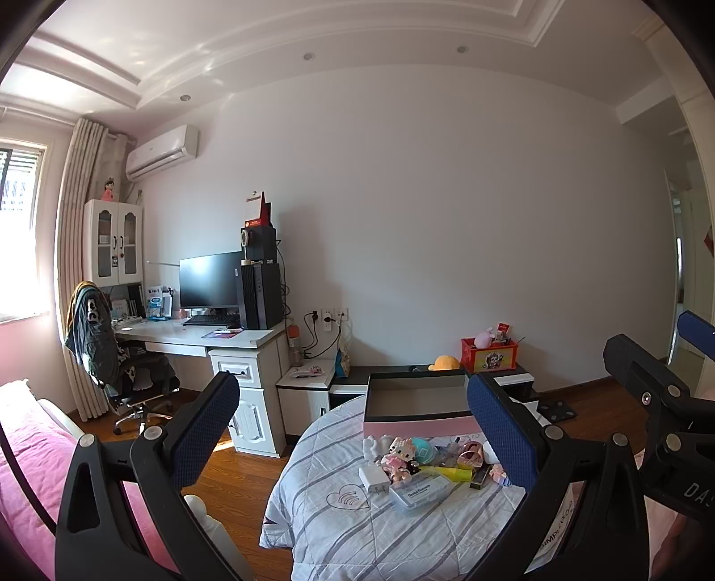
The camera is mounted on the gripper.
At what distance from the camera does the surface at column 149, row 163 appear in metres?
The camera is 1.70 m from the surface at column 149, row 163.
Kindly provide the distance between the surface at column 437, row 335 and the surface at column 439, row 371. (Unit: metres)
1.02 m
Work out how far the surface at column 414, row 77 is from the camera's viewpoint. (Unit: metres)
The depth is 1.54 m.
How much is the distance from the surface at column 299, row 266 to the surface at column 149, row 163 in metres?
I get 1.70 m.
